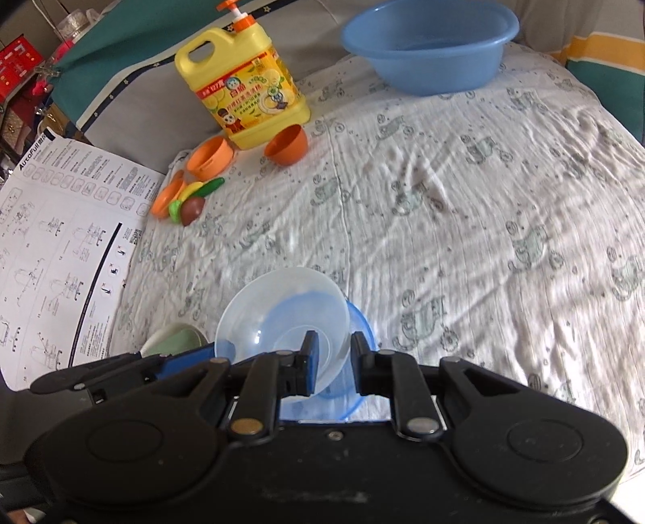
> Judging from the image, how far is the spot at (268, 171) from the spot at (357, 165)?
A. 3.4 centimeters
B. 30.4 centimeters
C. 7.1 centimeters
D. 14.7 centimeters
D
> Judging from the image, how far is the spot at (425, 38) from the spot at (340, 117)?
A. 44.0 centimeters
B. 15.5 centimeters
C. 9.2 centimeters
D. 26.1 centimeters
D
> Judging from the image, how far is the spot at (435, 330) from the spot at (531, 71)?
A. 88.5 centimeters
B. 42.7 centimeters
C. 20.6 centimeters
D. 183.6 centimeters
B
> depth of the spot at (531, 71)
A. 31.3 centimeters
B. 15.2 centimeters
A
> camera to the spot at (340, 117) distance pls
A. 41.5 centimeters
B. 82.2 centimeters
A
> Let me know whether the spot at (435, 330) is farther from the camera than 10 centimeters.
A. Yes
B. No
A
